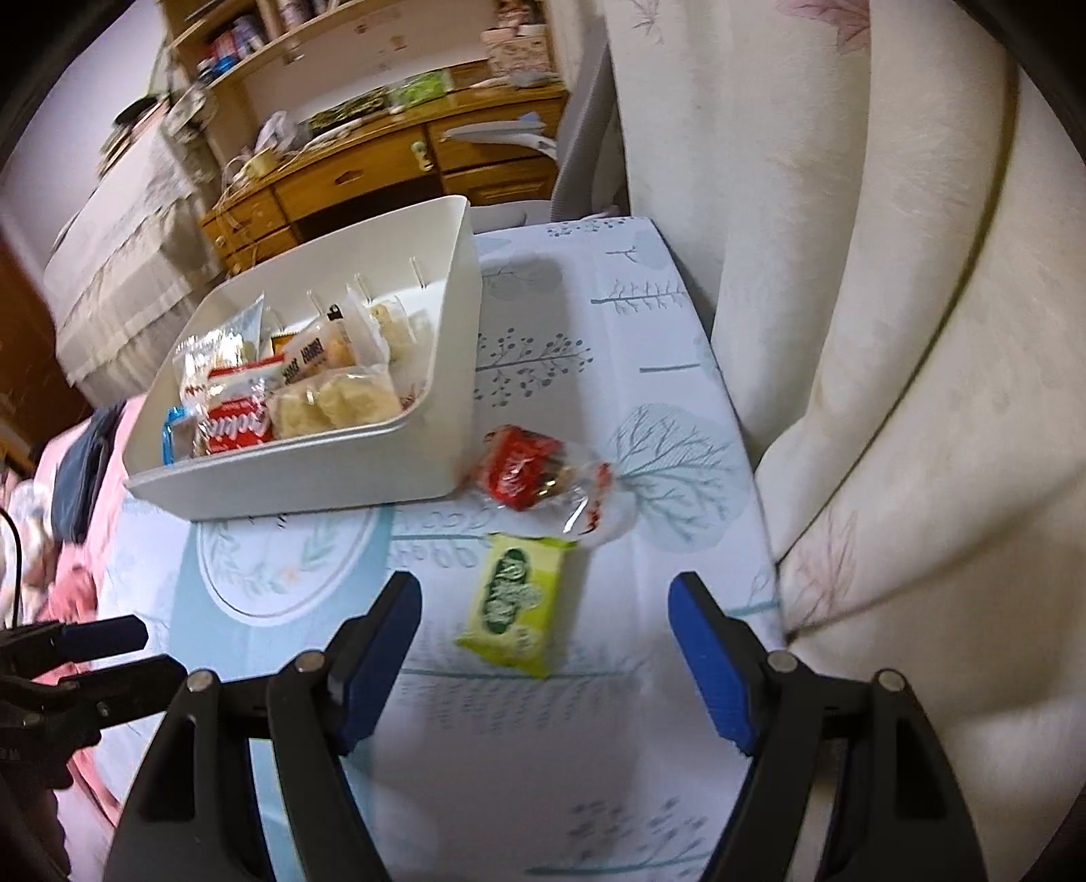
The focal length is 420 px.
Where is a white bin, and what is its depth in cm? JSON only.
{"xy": [416, 454], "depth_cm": 19.9}
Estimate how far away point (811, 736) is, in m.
0.048
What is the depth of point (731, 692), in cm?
6.9
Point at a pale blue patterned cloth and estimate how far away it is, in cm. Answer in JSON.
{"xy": [601, 767], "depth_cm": 16.6}
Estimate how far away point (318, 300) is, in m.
0.363
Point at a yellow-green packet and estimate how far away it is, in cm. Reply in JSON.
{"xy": [507, 629], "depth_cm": 19.2}
